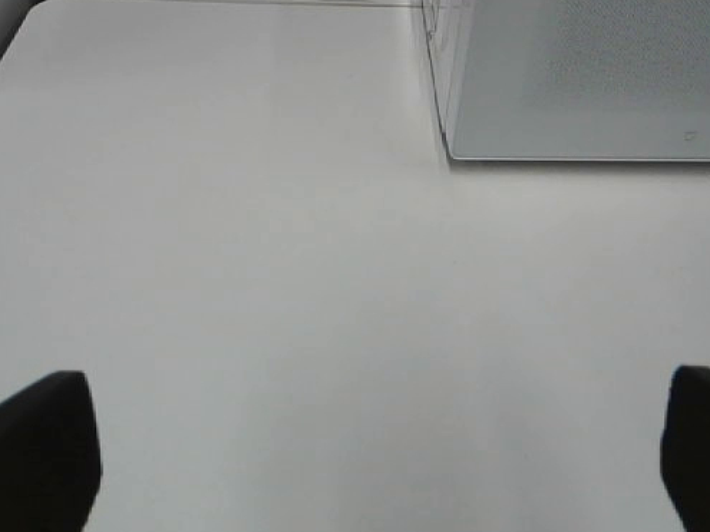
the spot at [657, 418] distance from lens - 387mm
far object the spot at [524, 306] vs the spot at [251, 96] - the spot at [251, 96]
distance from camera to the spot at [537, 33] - 420mm
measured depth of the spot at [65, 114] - 563mm
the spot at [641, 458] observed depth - 373mm
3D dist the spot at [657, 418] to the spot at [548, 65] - 220mm
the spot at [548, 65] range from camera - 439mm
